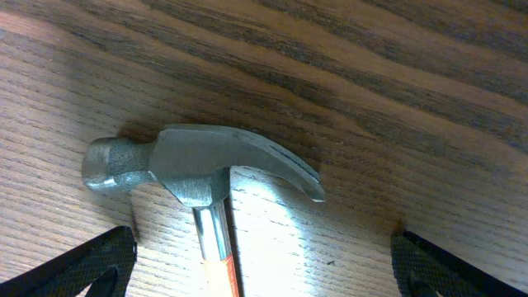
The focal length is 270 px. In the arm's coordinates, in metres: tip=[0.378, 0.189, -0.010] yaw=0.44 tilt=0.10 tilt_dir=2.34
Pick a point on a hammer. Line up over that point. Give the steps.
Hammer: pixel (187, 160)
Where the gripper would land: (263, 239)
Gap right in the picture: about -0.021 m
Gap up in the picture: about 0.035 m
Picture right, in the arm's axes = (cos(yaw), sin(yaw)) = (cos(0.44), sin(0.44)) = (0.905, 0.426)
Picture up, in the arm's axes = (-sin(yaw), cos(yaw)) = (-0.426, 0.905)
Move = gap right * picture right + gap up * picture up = -0.021 * (0.905, 0.426) + 0.035 * (-0.426, 0.905) = (-0.034, 0.023) m
Goal = tip + move = (0.378, 0.189) + (-0.034, 0.023) = (0.344, 0.212) m
Length of the move = sqrt((-0.034)^2 + 0.023^2) = 0.041 m
Lined up already (within 0.02 m)? 0.041 >= 0.02, so no
